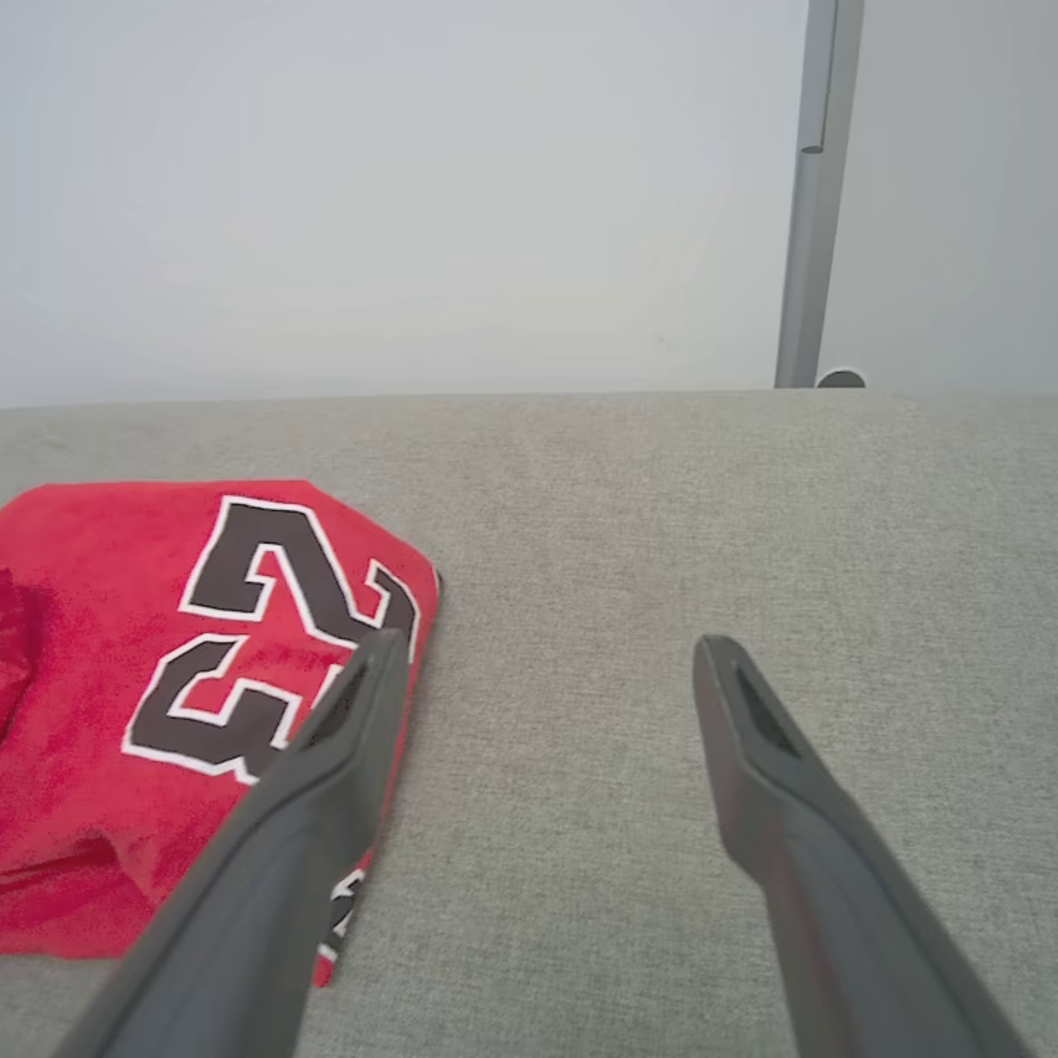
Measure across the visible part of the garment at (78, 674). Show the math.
Physical size ≈ 15.8 cm
Edge pixels: (64, 486), (101, 956)
Size in pixels = √((101 - 64)² + (956 - 486)²) = 471 px
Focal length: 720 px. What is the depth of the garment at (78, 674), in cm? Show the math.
Distance = focal length × physical size / size in pixels = 720 × 15.8 / 471 = 24.2 cm
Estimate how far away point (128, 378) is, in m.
0.723
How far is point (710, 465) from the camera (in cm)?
36.7
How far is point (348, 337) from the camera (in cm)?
67.0
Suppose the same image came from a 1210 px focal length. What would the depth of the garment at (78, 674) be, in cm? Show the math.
Distance = focal length × physical size / size in pixels = 1210 × 15.8 / 471 = 40.6 cm
